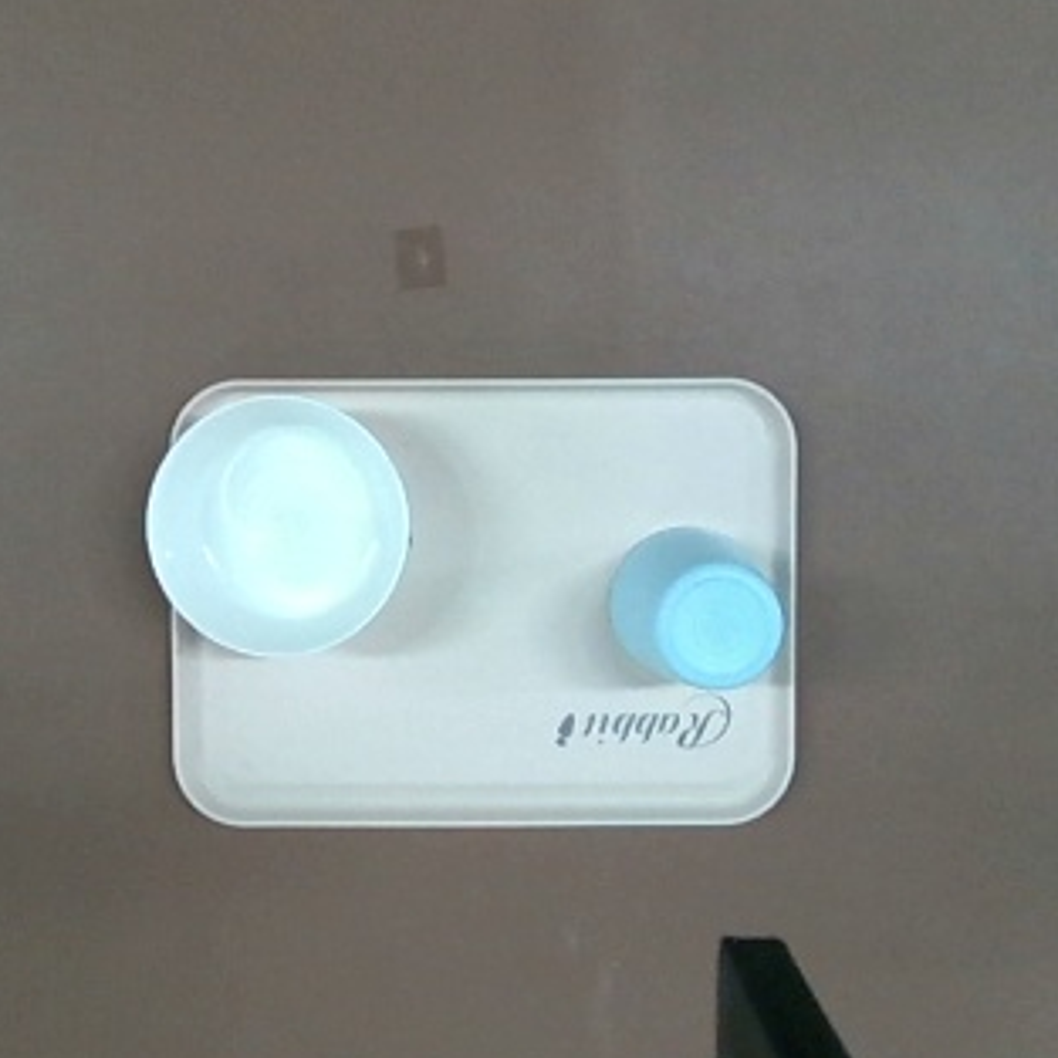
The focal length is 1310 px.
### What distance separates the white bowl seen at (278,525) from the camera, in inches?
24.9

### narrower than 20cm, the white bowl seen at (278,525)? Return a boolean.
True

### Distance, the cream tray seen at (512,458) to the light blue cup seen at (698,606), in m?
0.131

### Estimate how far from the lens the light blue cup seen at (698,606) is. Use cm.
56.0

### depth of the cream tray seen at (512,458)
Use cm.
64.8

